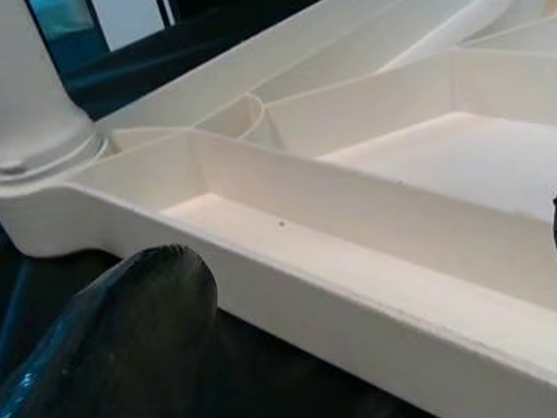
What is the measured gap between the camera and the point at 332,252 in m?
0.213

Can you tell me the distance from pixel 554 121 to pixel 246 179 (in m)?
0.134

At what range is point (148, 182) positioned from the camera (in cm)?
25.2

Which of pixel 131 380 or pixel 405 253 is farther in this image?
pixel 405 253

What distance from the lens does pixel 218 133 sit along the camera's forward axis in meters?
0.267

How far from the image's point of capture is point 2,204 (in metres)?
0.242

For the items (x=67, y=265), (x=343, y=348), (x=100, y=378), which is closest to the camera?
(x=100, y=378)

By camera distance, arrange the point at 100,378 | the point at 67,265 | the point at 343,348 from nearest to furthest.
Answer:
the point at 100,378 → the point at 343,348 → the point at 67,265

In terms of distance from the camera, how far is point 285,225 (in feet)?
0.766

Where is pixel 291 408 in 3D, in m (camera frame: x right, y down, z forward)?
(0.004, 0.054, 0.170)

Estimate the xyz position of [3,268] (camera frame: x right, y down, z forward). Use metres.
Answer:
(-0.111, 0.024, 0.257)

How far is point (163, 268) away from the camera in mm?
88

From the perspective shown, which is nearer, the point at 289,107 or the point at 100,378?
the point at 100,378

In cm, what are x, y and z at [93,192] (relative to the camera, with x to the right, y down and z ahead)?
(-6.8, -0.6, 22.8)

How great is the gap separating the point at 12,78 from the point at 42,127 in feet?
0.067

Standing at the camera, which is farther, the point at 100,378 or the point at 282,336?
the point at 282,336

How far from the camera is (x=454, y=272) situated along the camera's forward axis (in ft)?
0.613

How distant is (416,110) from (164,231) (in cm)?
13.7

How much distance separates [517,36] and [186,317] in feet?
0.814

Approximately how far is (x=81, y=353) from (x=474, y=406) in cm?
10.2

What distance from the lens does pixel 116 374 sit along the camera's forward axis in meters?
0.071

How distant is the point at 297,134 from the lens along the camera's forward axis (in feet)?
0.871
